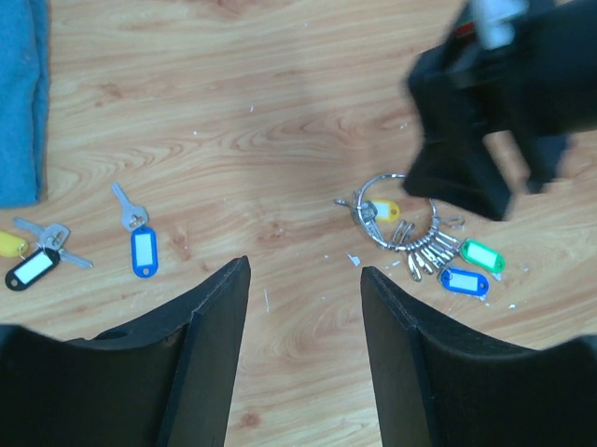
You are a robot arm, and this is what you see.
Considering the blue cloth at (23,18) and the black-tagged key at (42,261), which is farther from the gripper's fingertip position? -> blue cloth
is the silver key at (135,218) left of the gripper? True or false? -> true
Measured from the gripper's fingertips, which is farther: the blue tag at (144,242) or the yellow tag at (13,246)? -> yellow tag
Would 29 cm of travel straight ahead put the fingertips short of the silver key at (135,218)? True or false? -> false
